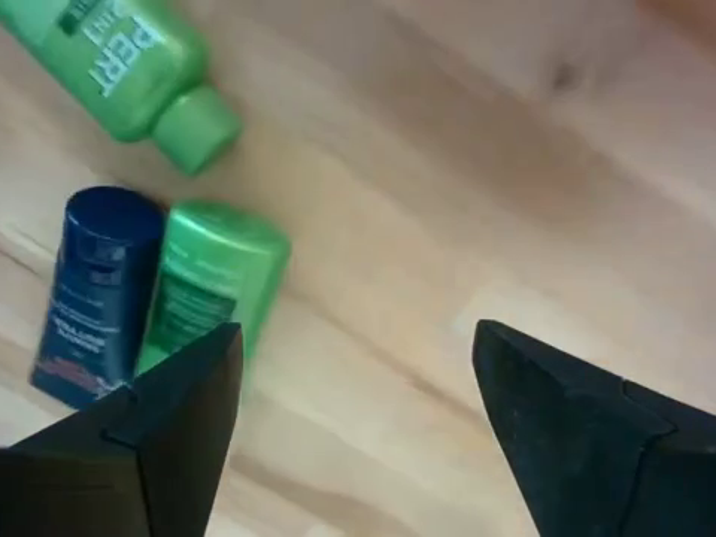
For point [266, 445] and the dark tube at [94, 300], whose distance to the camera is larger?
Point [266, 445]
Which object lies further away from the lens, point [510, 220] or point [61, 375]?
Point [61, 375]
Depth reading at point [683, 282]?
Approximately 15.4 cm
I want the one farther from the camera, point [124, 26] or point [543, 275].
Point [543, 275]
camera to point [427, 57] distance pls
Approximately 13.6 cm
